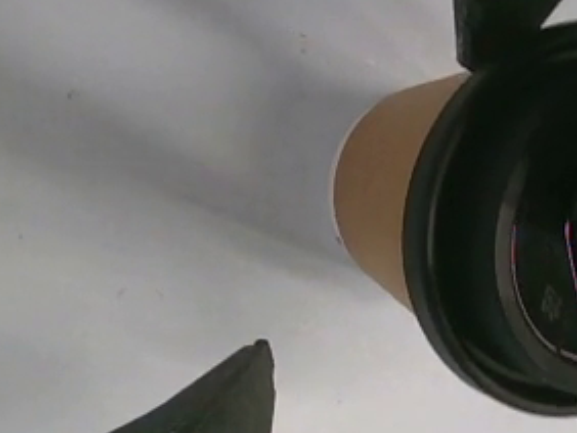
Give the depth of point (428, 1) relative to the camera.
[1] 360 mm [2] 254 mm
[2] 254 mm
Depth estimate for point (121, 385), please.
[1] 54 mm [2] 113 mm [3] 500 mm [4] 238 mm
[4] 238 mm
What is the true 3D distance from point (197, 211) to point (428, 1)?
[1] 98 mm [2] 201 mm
[1] 98 mm
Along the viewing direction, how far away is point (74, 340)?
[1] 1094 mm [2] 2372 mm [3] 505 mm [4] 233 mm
[4] 233 mm
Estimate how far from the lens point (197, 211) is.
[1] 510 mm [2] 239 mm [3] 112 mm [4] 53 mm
[2] 239 mm
